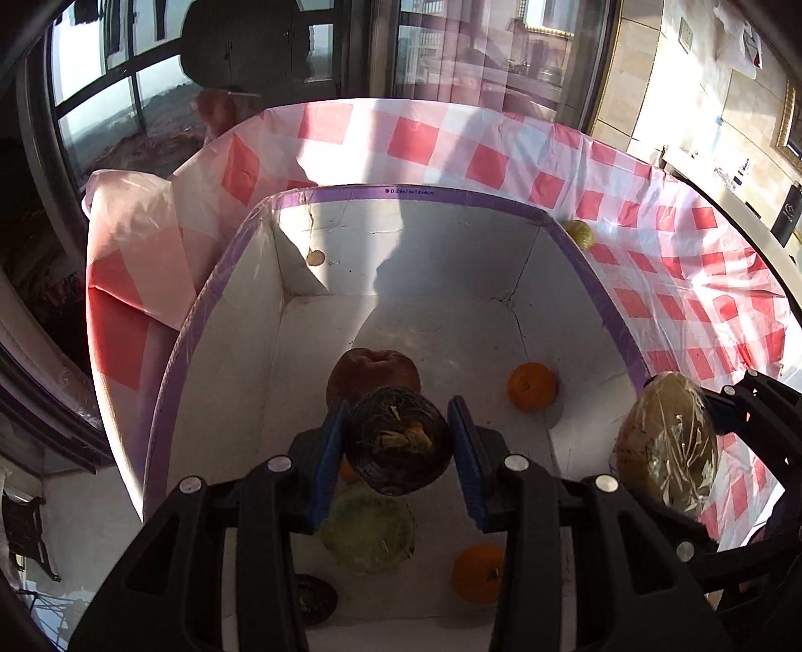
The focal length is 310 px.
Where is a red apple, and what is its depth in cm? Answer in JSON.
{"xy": [373, 374], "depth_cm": 19.5}
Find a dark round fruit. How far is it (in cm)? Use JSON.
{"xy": [398, 442], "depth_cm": 9.8}
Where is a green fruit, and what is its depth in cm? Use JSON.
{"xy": [368, 531], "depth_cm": 15.6}
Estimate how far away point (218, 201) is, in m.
0.20
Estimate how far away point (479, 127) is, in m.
0.33
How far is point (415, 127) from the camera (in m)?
0.32
